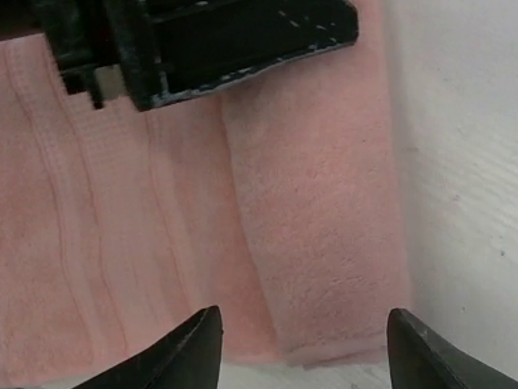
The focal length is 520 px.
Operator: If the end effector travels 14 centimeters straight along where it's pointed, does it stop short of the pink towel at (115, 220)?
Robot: No
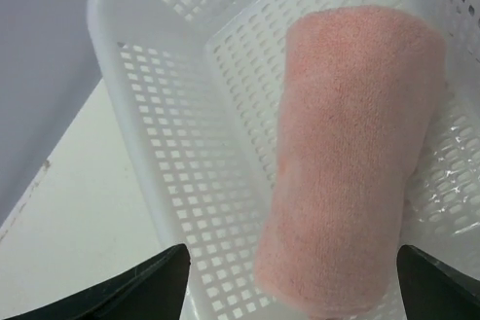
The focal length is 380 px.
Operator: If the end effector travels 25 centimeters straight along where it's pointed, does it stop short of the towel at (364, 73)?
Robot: No
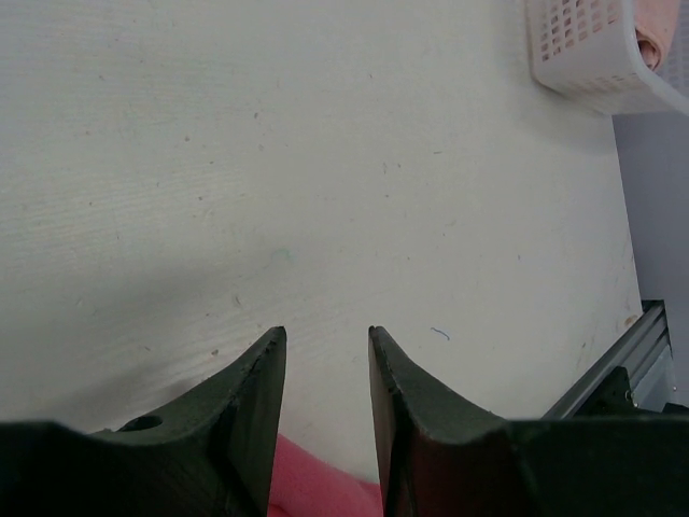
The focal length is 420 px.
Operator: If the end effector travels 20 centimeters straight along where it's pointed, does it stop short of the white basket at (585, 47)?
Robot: Yes
